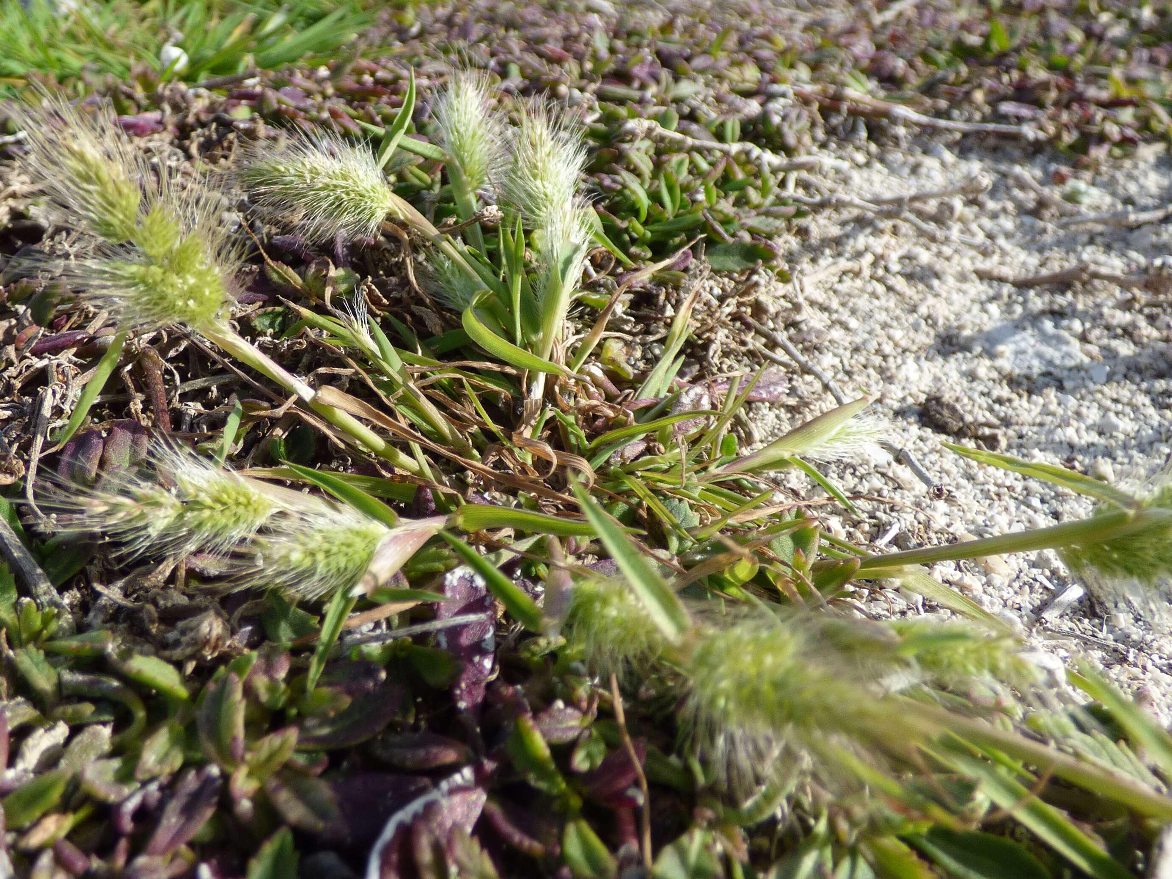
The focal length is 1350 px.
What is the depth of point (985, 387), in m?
0.196
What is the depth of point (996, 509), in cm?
17.2
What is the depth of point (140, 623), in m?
0.144
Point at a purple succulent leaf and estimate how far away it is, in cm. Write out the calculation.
Position in the image: (469, 634)
Edges: (463, 566), (473, 710)
Apparent span = √((473 - 463)² + (710 - 566)²) = 144 px
True span ≈ 1.5 cm
Distance from the camera = focal length × true span / apparent span = 1350 × 1.5 / 144 = 14.1 cm
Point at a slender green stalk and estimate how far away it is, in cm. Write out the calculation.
Position in the image: (311, 399)
Edges: (213, 330), (416, 471)
Apparent span = √((416 - 213)² + (471 - 330)²) = 247 px
True span ≈ 2.8 cm
Distance from the camera = focal length × true span / apparent span = 1350 × 2.8 / 247 = 15.3 cm
